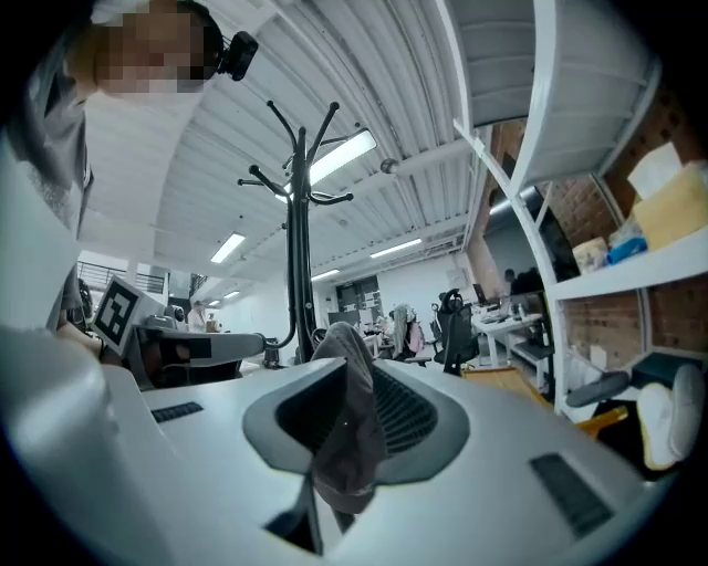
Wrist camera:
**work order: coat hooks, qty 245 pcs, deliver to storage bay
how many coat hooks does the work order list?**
the work order lists 245 pcs of coat hooks.

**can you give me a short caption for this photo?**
a fisheye view from a gripper in a bright workshop-style office with a white corrugated ceiling and brick wall.

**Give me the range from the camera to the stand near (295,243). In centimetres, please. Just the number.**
33

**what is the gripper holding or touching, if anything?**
a dark grey-brown piece of fabric, maybe a cap

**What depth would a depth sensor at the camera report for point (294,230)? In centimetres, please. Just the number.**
34

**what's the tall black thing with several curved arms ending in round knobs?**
it's a coat rack.

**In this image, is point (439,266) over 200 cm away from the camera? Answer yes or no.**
yes

